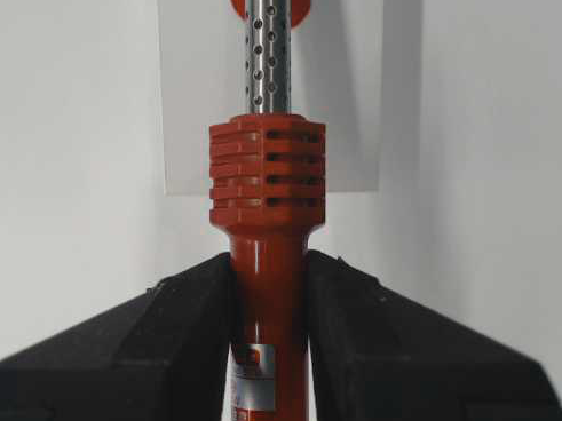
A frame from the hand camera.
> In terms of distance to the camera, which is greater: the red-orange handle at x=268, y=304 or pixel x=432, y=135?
pixel x=432, y=135
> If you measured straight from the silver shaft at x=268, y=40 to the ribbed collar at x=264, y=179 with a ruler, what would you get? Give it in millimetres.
30 mm
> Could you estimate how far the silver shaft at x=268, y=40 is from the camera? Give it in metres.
0.155 m
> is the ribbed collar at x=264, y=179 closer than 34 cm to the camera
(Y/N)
Y
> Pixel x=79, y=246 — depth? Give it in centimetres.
21.0 cm
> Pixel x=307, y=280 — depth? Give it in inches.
5.9 in
